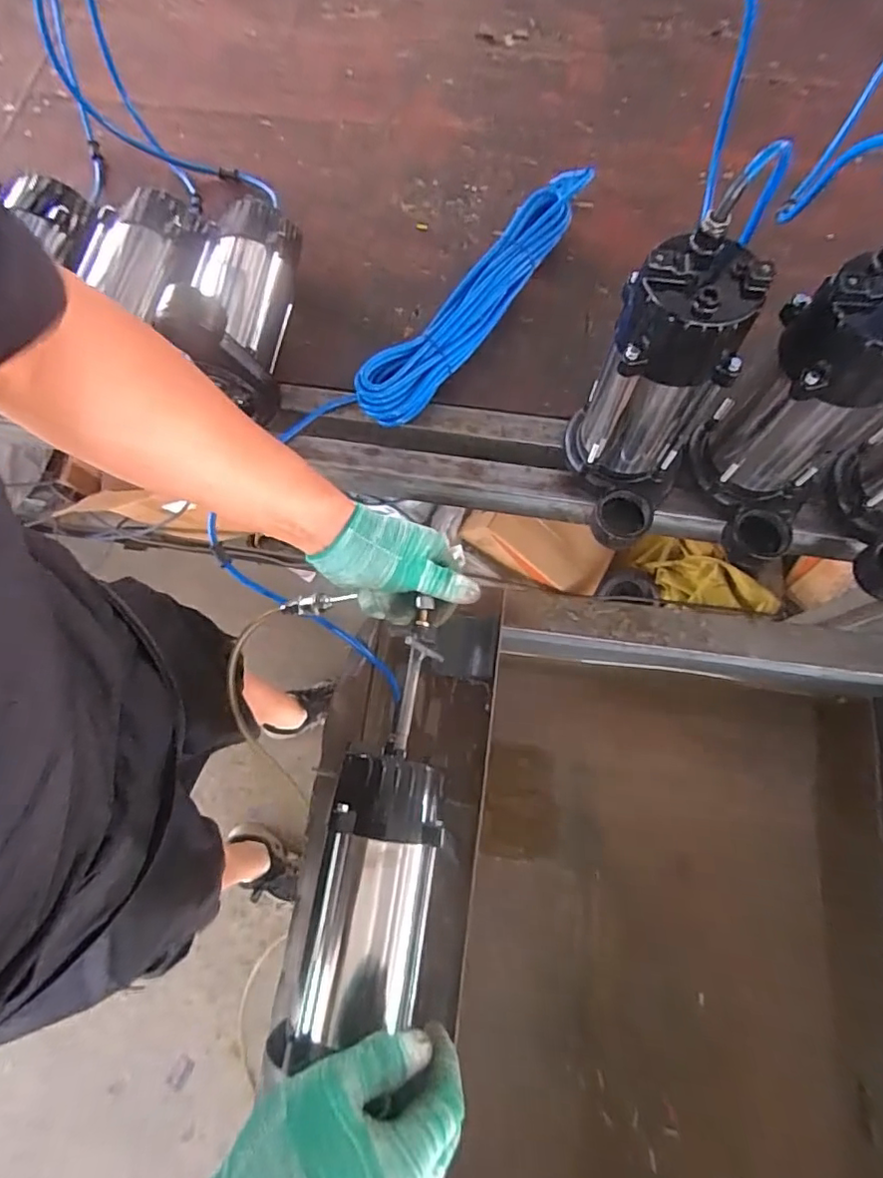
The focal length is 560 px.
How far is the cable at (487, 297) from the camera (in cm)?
64.8
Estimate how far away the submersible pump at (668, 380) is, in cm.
48.9
